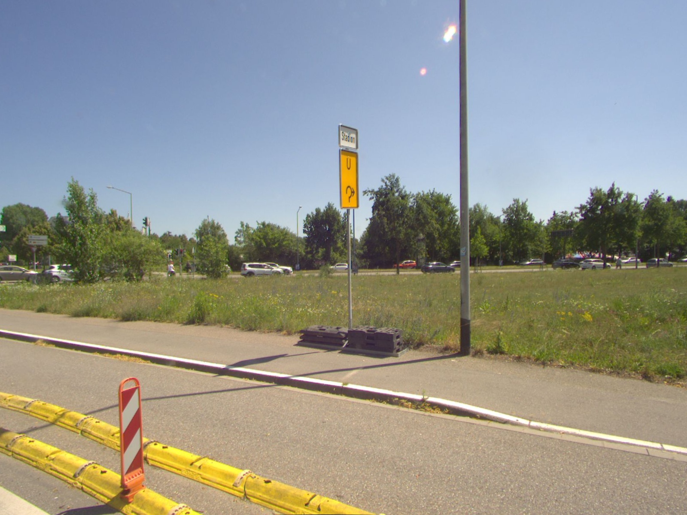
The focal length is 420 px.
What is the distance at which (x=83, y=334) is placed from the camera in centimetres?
853

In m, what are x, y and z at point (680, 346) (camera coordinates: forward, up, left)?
(6.71, -1.31, -5.16)

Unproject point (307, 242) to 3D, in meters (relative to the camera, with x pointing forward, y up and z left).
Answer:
(71.28, 2.43, 6.19)

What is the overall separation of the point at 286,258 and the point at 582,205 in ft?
149

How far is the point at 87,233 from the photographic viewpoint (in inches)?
996

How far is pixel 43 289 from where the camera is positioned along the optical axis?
18.3 m

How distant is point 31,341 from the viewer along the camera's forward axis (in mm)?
8563

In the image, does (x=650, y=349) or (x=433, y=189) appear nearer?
(x=650, y=349)

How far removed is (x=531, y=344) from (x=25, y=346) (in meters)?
9.16

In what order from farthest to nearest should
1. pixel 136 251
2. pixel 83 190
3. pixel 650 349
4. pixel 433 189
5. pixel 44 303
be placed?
pixel 433 189 → pixel 136 251 → pixel 83 190 → pixel 44 303 → pixel 650 349

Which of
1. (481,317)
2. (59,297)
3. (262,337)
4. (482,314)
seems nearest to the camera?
(262,337)

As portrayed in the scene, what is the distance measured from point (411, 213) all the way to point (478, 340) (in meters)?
39.1

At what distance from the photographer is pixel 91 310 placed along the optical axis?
455 inches

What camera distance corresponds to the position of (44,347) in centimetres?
782

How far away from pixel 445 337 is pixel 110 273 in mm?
24181

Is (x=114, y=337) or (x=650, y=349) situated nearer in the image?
(x=650, y=349)

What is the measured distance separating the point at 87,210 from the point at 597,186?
59.1 m

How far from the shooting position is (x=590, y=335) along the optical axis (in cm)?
718

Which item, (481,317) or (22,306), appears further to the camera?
(22,306)

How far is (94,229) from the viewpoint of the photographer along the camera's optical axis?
24048 millimetres

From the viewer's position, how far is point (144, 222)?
42.6m

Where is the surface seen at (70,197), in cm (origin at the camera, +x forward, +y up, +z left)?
(2397, 337, 1600)

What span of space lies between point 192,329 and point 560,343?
7.00 meters
